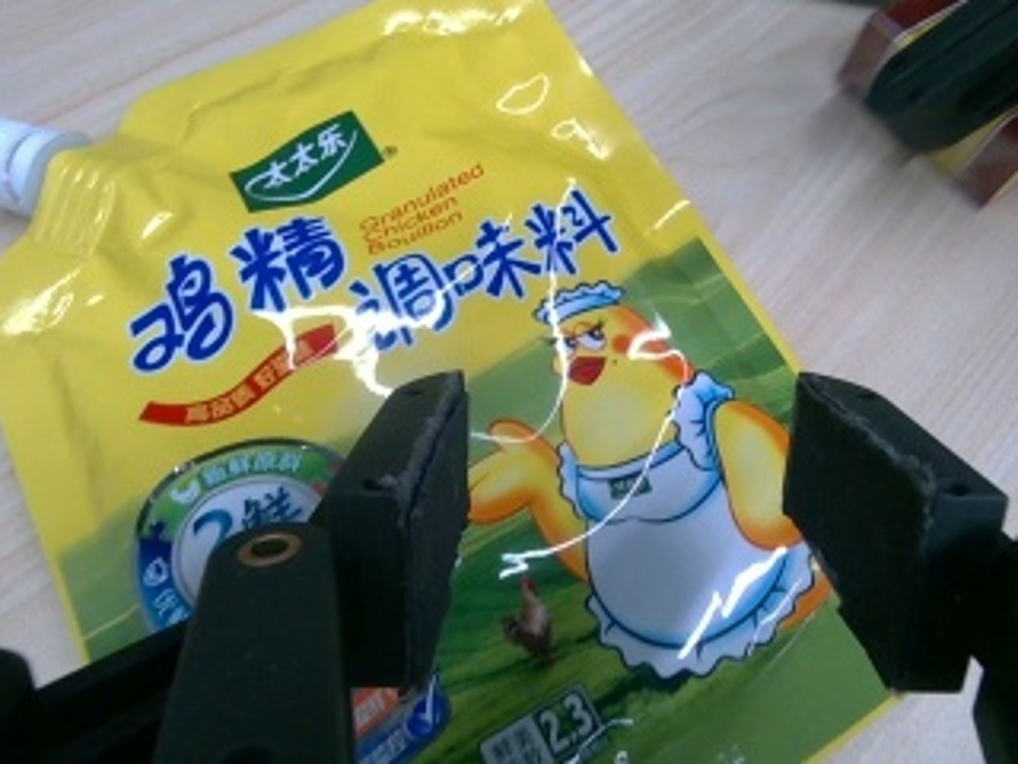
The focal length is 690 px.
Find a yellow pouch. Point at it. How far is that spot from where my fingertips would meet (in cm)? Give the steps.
Where the fingertips would meet: at (628, 428), depth ≈ 11.4 cm
Yellow pouch: at (380, 211), depth ≈ 15.6 cm
Ahead = object depth - fingertip depth = 15.6 - 11.4 = 4.2 cm
Right of the fingertips ≈ -5.3 cm
Down from the fingertips ≈ -4.6 cm
Total distance = √(ahead² + right² + down²) = √(4.2² + (-5.3)² + (-4.6)²) = 8.2 cm
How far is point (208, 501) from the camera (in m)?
0.129
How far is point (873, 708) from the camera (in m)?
0.125
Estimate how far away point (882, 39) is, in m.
0.187
